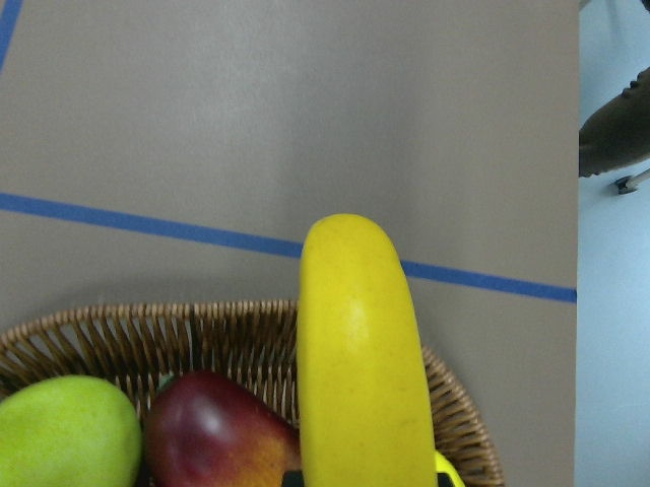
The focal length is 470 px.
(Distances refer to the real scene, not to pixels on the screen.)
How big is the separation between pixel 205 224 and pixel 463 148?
0.689ft

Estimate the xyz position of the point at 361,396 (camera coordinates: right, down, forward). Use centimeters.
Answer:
(0.9, 4.0, 12.2)

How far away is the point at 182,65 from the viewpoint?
13.71 inches

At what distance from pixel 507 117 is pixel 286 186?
196mm

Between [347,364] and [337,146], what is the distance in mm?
254

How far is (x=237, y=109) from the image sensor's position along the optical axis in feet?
1.143

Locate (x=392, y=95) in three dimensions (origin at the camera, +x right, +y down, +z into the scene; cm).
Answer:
(5.4, -11.7, 37.5)

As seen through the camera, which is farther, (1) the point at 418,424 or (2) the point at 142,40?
(2) the point at 142,40

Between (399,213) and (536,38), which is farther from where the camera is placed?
(536,38)

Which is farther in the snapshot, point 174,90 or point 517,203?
point 517,203

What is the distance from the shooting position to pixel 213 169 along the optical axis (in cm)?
33.4

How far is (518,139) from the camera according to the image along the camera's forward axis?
387 mm

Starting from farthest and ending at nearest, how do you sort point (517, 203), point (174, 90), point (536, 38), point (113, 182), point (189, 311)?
point (536, 38), point (517, 203), point (174, 90), point (113, 182), point (189, 311)

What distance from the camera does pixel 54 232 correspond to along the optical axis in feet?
1.002

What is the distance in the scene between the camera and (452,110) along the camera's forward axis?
382 mm

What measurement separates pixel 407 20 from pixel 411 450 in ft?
1.203

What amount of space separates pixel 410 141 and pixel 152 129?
0.634 ft

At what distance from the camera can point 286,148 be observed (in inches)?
13.71

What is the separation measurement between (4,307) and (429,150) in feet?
1.029

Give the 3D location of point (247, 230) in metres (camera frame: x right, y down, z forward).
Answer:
(-0.055, -0.008, 0.329)

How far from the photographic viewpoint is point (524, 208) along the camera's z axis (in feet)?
1.225

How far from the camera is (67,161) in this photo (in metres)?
0.317

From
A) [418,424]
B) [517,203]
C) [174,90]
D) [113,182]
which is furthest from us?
[517,203]
